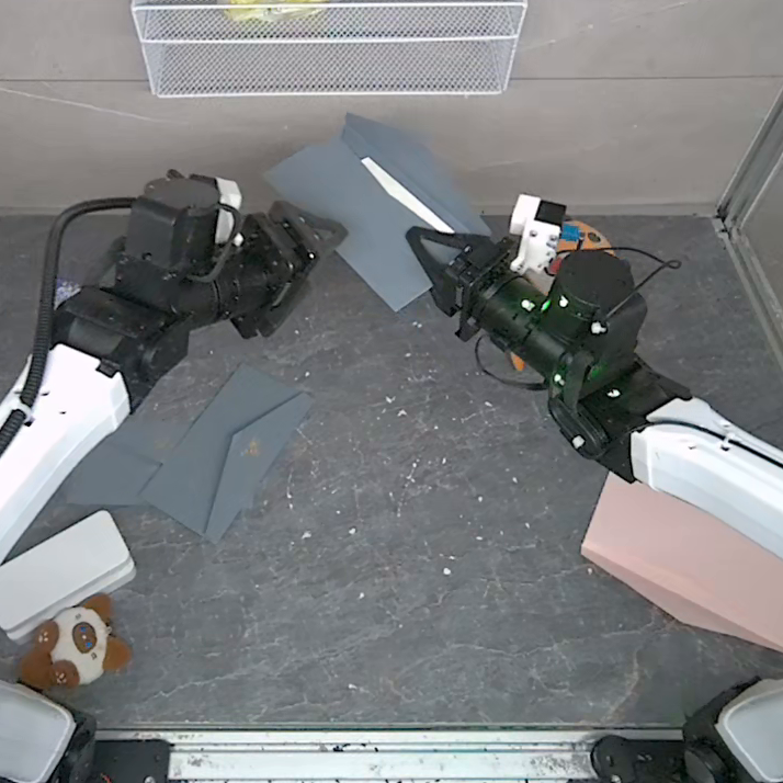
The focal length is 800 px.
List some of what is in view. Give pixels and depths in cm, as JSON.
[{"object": "white wire mesh basket", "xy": [407, 32], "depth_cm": 89.9}]
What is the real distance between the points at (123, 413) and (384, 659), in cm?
46.2
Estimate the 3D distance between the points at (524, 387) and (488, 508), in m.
0.295
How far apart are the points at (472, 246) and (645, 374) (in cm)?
18.2
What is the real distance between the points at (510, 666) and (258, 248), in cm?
51.5
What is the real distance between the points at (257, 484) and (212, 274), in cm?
42.2
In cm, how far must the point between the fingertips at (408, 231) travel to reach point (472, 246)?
6.8
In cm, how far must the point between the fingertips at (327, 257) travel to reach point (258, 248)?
10.4
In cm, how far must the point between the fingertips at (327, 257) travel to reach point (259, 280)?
11.3
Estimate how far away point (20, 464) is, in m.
0.479
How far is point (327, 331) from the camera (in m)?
1.095
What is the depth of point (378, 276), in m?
0.742
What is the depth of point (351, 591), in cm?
87.1
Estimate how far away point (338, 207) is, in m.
0.790
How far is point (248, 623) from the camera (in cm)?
84.8
